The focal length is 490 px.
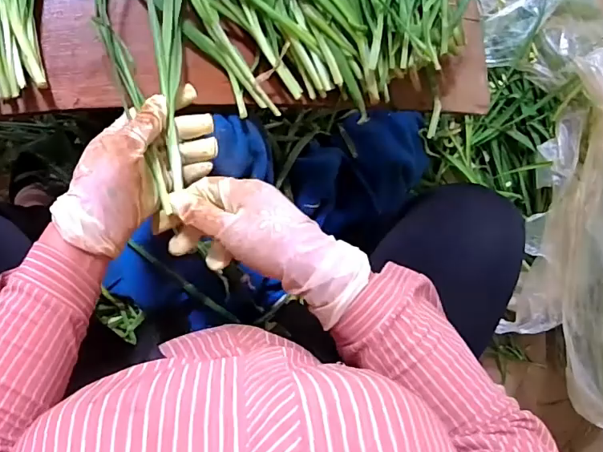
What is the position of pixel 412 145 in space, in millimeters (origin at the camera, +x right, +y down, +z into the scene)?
(164, -114, 697)

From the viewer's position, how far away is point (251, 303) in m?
0.548

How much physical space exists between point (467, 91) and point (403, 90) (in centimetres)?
8.5

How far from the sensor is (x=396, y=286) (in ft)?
1.195

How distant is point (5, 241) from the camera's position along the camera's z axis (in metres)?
0.346

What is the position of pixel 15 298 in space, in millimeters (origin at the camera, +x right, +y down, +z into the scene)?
(-186, 49, 282)

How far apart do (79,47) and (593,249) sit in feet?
2.601

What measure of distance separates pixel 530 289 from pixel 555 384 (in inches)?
17.56

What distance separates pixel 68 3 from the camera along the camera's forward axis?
39.8cm

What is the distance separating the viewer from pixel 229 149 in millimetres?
465

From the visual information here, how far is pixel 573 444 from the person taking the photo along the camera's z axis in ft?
3.554

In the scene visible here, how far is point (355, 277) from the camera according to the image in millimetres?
344

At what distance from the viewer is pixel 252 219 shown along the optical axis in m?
0.347

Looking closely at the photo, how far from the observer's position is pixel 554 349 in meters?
1.012

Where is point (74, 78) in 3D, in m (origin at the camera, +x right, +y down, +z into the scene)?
(-0.206, -0.140, 0.408)
